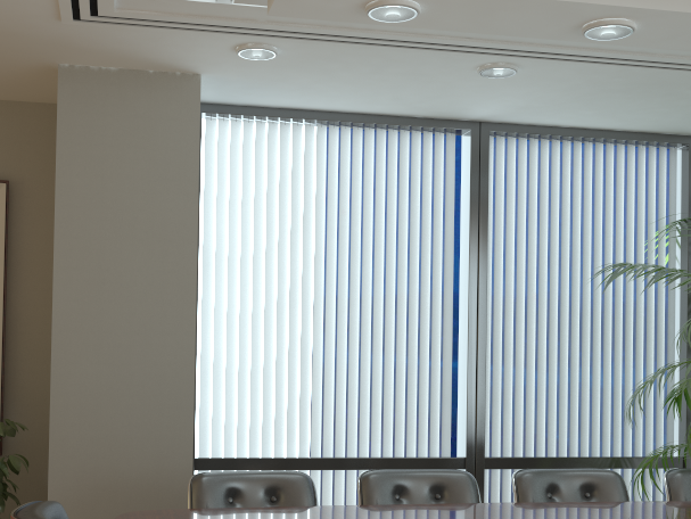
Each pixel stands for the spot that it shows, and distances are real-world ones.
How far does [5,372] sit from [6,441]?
43 cm

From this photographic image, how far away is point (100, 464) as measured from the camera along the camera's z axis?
18.0ft

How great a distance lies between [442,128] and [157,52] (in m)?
2.17

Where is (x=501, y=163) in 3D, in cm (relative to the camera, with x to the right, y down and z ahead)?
(107, -66, 701)

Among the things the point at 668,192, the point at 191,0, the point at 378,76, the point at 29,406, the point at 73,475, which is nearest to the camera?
the point at 191,0

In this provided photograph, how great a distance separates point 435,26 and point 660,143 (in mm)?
3393

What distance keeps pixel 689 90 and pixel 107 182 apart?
3.42 meters

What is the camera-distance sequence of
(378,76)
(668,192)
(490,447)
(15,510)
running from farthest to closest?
(668,192) → (490,447) → (378,76) → (15,510)

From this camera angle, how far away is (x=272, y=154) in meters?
6.64

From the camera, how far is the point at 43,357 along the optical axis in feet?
20.8

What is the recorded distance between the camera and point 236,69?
18.7 ft

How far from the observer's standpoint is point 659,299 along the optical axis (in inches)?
283

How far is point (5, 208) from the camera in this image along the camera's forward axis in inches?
249

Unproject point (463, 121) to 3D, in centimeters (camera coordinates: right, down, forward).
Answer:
(79, -92, 685)

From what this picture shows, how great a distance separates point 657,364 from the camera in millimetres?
7127

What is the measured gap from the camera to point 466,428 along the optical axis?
21.9 ft

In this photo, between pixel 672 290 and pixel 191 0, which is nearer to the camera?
pixel 191 0

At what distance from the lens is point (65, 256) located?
5536mm

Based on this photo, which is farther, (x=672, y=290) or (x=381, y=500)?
(x=672, y=290)

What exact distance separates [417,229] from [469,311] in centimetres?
66

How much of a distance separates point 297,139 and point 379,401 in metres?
1.82

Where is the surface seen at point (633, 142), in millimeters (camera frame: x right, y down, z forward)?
(2018, -811, 7195)
